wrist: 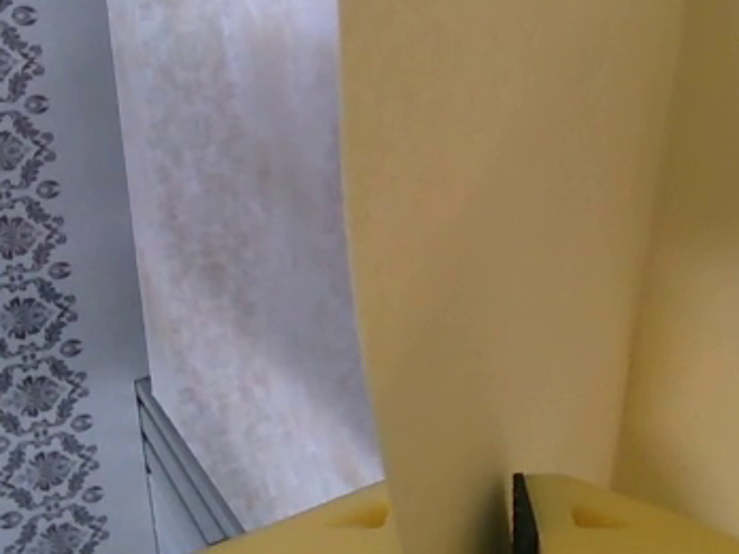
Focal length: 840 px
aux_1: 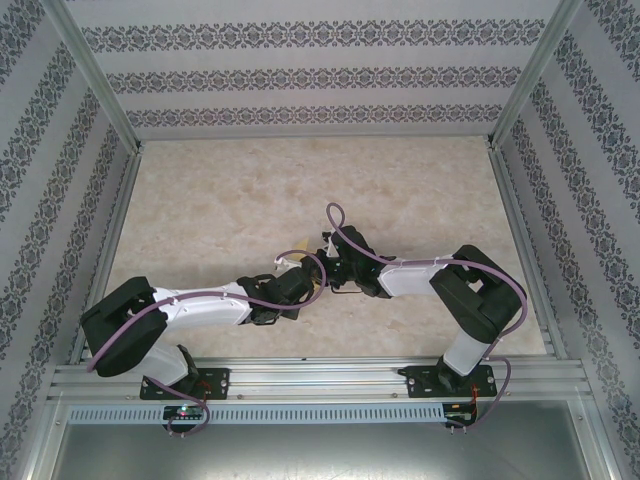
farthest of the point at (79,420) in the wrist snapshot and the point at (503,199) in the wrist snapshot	The point at (79,420) in the wrist snapshot
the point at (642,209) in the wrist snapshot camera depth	132 mm
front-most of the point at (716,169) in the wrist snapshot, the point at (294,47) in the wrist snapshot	The point at (716,169) in the wrist snapshot
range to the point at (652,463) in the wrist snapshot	157 mm
